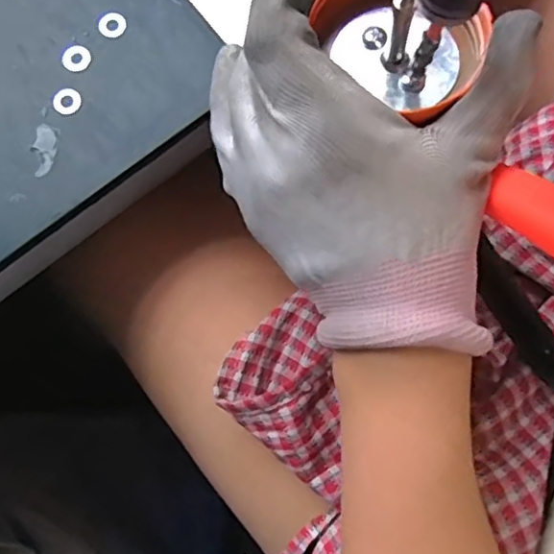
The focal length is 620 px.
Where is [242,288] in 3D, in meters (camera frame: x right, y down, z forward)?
(-0.018, 0.006, 0.315)

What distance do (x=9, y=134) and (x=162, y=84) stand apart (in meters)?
0.07

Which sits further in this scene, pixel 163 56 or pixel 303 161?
pixel 163 56

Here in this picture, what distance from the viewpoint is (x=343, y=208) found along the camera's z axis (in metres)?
0.20

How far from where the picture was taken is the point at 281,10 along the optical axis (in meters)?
0.19

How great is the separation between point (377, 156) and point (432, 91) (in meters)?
0.05

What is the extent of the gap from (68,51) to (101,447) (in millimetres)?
510

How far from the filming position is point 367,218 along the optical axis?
0.650ft

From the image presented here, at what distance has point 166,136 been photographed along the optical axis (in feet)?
0.87

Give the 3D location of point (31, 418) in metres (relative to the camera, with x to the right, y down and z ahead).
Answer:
(-0.252, 0.144, 0.634)

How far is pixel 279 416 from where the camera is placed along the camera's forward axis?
289mm

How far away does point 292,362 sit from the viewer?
1.036 ft

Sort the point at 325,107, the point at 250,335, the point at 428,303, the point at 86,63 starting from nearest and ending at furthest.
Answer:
the point at 325,107, the point at 428,303, the point at 86,63, the point at 250,335

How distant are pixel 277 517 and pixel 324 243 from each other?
193mm

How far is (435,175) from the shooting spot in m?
0.21

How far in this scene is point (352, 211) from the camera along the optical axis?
198mm

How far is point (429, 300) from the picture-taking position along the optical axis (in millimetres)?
209

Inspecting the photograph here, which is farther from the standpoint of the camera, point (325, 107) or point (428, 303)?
point (428, 303)

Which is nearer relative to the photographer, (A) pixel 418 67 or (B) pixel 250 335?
(A) pixel 418 67

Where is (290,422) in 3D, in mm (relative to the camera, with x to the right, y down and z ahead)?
(6, 66, 290)

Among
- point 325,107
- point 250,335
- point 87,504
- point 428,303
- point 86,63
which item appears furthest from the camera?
point 87,504

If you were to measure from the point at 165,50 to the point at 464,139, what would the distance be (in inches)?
5.56

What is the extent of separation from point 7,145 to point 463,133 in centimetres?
19.0
